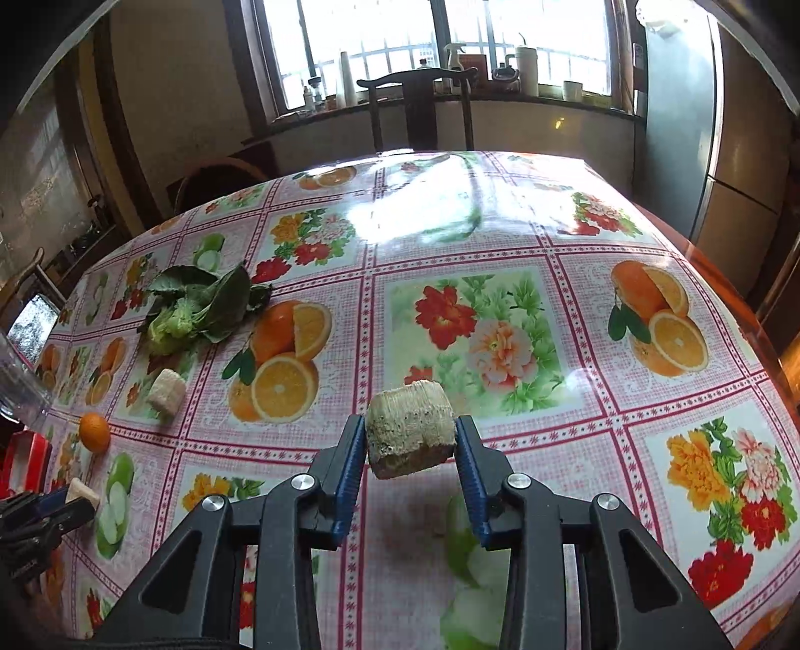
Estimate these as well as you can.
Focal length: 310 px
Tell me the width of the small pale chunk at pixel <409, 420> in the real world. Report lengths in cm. 3.2 cm
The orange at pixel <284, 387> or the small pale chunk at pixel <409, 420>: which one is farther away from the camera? The orange
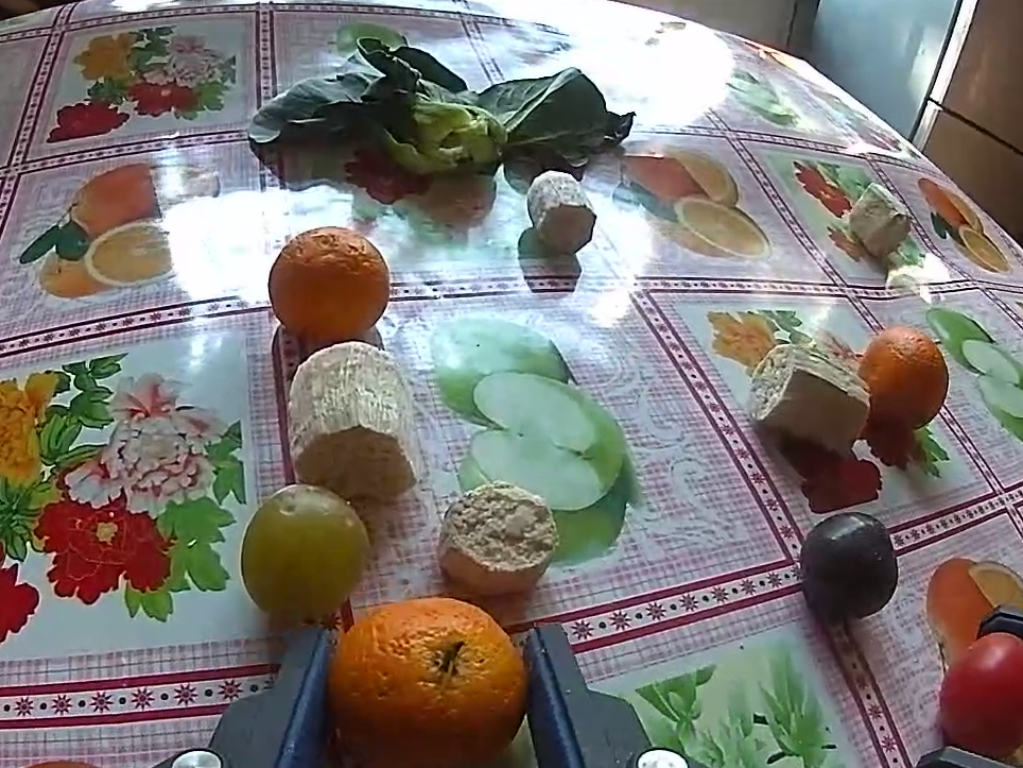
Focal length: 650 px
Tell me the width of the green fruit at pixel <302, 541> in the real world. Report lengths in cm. 2.4 cm
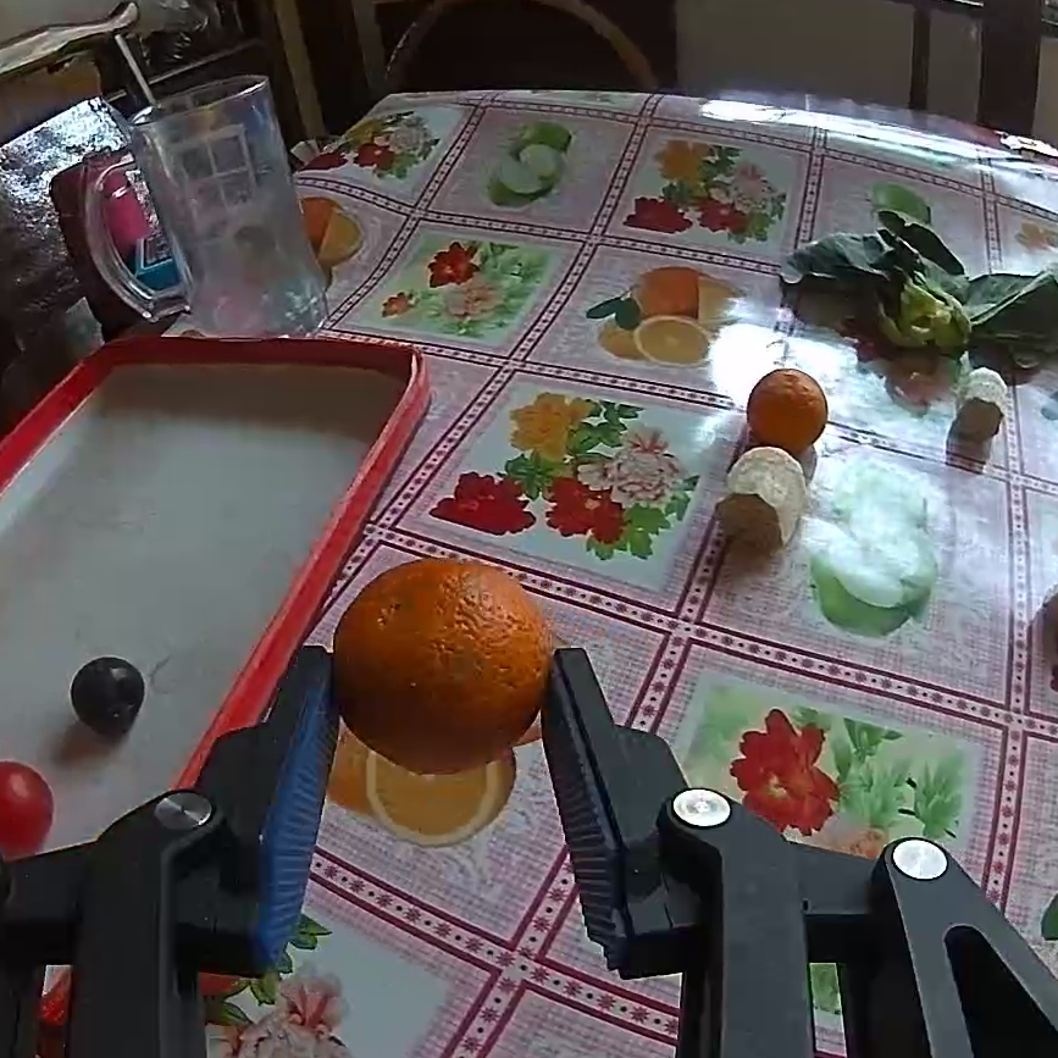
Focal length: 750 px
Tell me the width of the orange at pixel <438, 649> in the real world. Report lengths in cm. 3.2 cm
